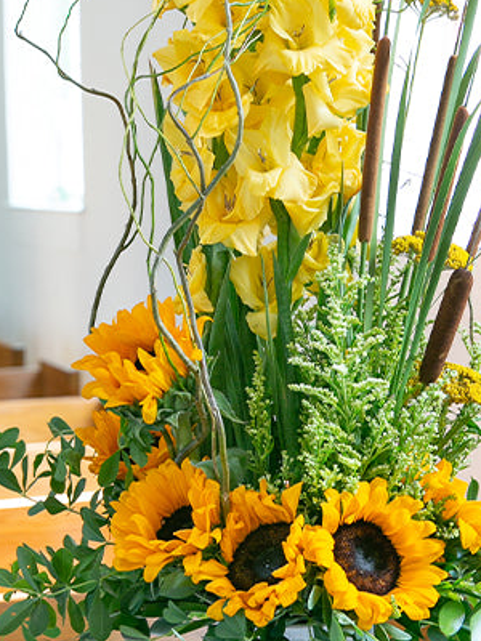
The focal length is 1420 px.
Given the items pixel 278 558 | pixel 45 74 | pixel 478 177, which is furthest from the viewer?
pixel 45 74

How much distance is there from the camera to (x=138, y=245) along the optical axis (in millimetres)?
4885

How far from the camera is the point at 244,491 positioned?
1050 mm

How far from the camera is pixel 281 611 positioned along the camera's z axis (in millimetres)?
1033

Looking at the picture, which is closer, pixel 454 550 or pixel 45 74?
pixel 454 550

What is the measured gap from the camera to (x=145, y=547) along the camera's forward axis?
41.3 inches

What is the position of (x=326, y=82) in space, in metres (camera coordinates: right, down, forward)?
(0.06, -0.18, 1.06)

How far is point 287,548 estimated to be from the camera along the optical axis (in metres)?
0.98

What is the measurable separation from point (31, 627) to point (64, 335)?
520 cm

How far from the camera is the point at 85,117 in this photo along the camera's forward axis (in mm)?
5844

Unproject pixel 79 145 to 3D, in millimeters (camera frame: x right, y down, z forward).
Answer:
(-788, -860, 6941)

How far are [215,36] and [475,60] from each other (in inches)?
7.7

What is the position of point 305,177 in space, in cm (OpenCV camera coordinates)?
(5, -11, 106)

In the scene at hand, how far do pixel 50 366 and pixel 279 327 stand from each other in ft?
13.4

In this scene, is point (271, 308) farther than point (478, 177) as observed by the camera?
No

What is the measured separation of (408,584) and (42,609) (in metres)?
0.32

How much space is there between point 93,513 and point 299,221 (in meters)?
0.30

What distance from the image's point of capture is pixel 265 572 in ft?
3.34

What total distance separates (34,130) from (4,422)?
353cm

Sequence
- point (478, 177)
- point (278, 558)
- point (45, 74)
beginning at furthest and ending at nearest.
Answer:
point (45, 74), point (478, 177), point (278, 558)

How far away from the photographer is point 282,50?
102 centimetres

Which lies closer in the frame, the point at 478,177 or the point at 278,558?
the point at 278,558

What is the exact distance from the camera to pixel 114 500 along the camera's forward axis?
1169mm
